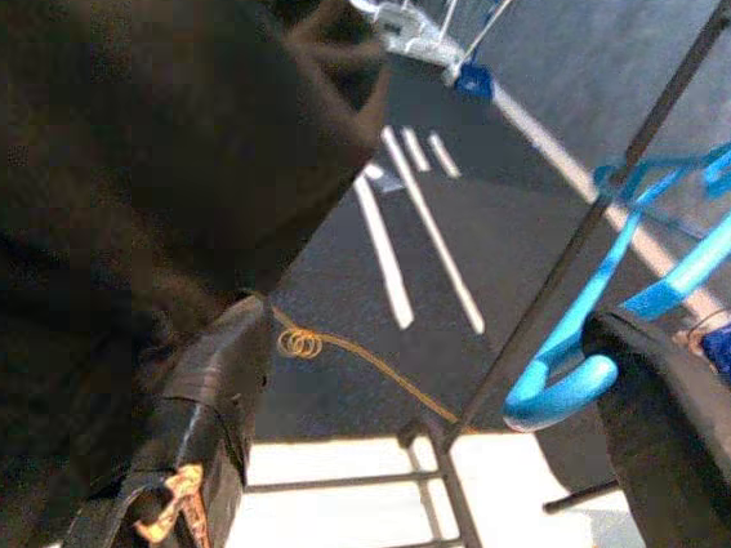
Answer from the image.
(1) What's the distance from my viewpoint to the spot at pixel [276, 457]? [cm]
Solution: 87.1 centimetres
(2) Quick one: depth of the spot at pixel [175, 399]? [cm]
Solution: 7.1 centimetres
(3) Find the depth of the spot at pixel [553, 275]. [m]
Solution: 0.691 metres
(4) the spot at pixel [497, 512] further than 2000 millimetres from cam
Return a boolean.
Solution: false
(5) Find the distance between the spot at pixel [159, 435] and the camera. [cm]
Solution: 6.6 centimetres
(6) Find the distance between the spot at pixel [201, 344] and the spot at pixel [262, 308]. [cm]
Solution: 2.7 centimetres
